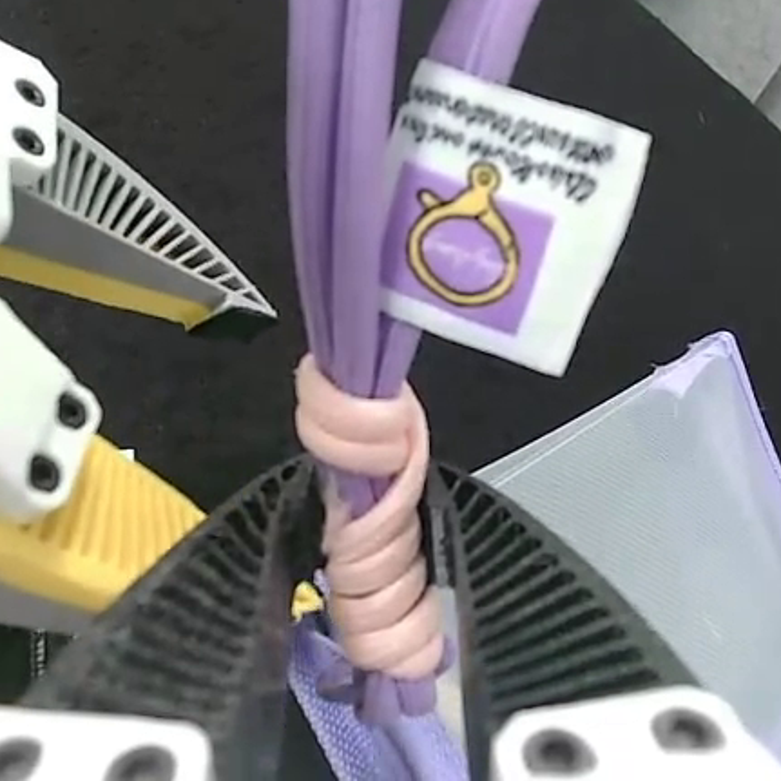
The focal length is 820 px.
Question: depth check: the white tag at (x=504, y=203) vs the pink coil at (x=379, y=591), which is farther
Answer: pink coil

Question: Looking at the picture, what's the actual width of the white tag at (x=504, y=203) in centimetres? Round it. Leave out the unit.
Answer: 3

